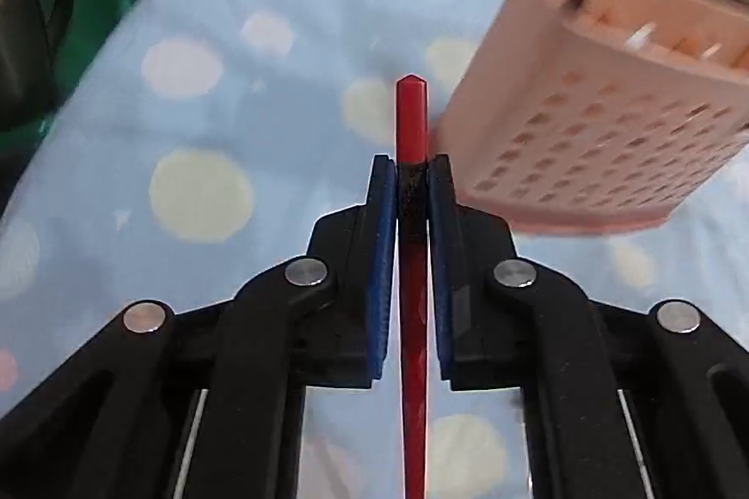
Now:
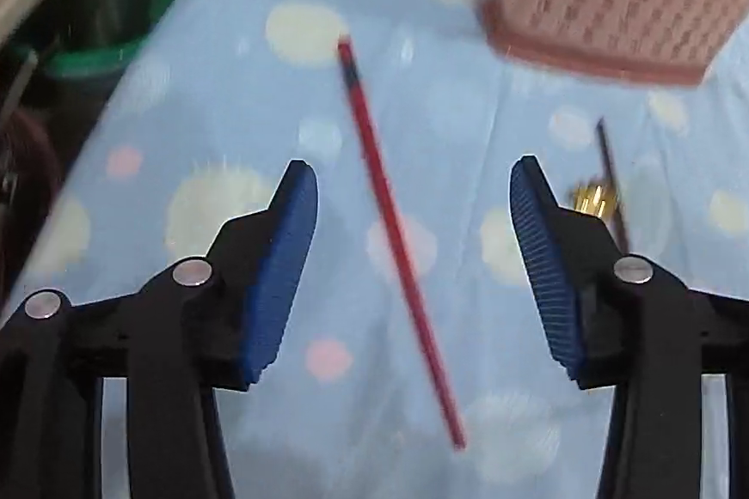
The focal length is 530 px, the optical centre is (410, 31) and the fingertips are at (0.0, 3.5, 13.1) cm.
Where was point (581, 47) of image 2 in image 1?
[538, 206]
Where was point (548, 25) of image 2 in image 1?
[502, 189]
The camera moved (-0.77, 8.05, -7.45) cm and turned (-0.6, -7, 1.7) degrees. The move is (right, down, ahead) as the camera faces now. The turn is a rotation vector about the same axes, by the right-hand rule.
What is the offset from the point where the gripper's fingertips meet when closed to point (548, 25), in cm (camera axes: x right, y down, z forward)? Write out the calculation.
In image 1: (502, 189)
Lens distortion: small
With the camera's turn undone = (502, 189) rotated by (0.6, 7, -1.7) degrees = (575, 184)
Shift in y = 184 − 25 = 159 px
Pixels from centre = 184 − 31 = 153 px
Depth = (focal length × move down − pixels from centre × move ahead) ÷ shift = (530 × 8.05 − 153 × (-7.45)) ÷ 159 = (4266.5 − (-1139.85)) ÷ 159 = 5406.35 ÷ 159 = 34.0 cm
Right of the camera = (x − centre x) × depth ÷ focal length = (548 − 410) × 34.0 ÷ 530 = 8.9 cm
Down from the camera = (y − centre y) × depth ÷ focal length = (25 − 31) × 34.0 ÷ 530 = -0.4 cm
Offset = (right, down, depth) − fingertips = (8.9, -0.4, 34.0) − (0.0, 3.5, 13.1) = (8.9, -3.9, 20.9) cm
Between the fingers? no
